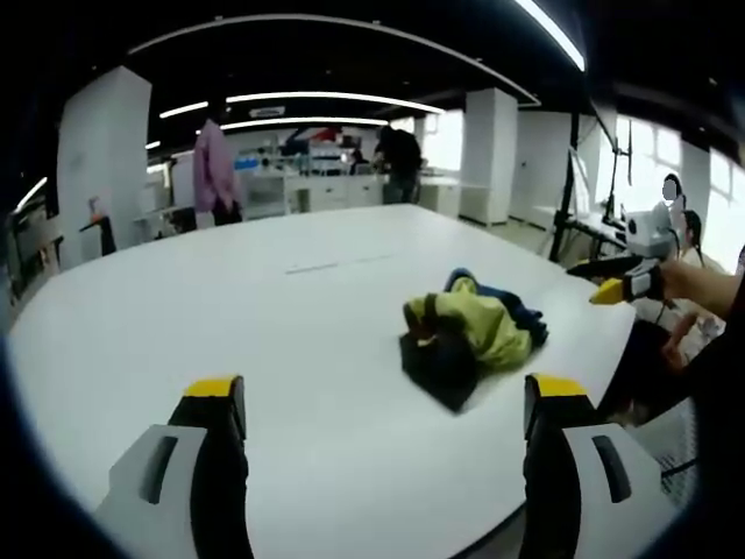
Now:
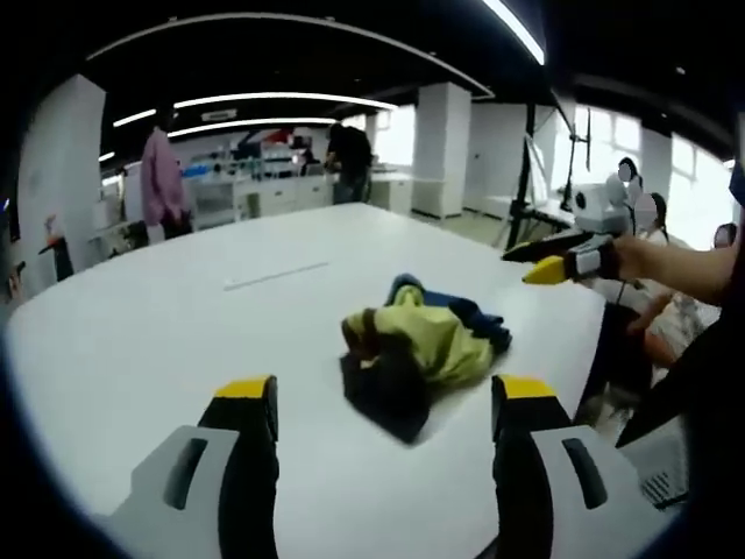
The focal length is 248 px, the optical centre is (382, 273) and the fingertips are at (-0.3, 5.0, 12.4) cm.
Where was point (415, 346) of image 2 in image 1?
[470, 326]
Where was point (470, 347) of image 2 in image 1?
[514, 334]
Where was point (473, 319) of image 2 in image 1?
[517, 312]
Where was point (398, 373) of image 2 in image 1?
[453, 349]
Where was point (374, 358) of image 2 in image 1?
[431, 337]
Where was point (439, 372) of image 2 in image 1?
[487, 352]
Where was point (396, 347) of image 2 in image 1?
[451, 328]
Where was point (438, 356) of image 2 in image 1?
[487, 338]
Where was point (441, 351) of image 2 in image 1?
[490, 334]
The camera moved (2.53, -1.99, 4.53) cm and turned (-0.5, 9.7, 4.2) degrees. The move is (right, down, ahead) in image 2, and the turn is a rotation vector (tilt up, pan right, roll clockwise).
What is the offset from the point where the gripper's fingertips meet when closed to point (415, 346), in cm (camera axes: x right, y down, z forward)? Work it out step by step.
Same point in image 1: (470, 326)
Lens distortion: small
Without the rotation = (470, 326) rotated by (0.5, -9.7, -4.2) degrees = (428, 317)
Disparity in y = 317 - 346 = -29 px
Pixels from centre = 317 - 273 = 44 px
Depth = (focal length * move down - pixels from centre * move ahead) / disparity = (248 * (-1.99) - 44 * 4.53) / (-29) = (-493.52 - 199.32) / (-29) = -692.84 / (-29) = 23.9 cm
Right of the camera ~ 3.3 cm
Down from the camera ~ 7.2 cm
From the fingertips = (right, down, depth) - fingertips = (3.3, 7.2, 23.9) - (-0.3, 5.0, 12.4) = (3.6, 2.2, 11.5) cm
Between the fingers? no
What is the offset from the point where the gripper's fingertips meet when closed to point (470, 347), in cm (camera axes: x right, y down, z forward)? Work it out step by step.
Same point in image 1: (514, 334)
Lens distortion: large, but it has little effect on this depth
Without the rotation = (514, 334) rotated by (0.5, -9.7, -4.2) degrees = (468, 320)
Disparity in y = 320 - 347 = -27 px
Pixels from centre = 320 - 273 = 47 px
Depth = (focal length * move down - pixels from centre * move ahead) / disparity = (248 * (-1.99) - 47 * 4.53) / (-27) = (-493.52 - 212.91) / (-27) = -706.43 / (-27) = 26.2 cm
Right of the camera ~ 10.1 cm
Down from the camera ~ 8.4 cm
From the fingertips = (right, down, depth) - fingertips = (10.1, 8.4, 26.2) - (-0.3, 5.0, 12.4) = (10.4, 3.4, 13.8) cm
Between the fingers? no
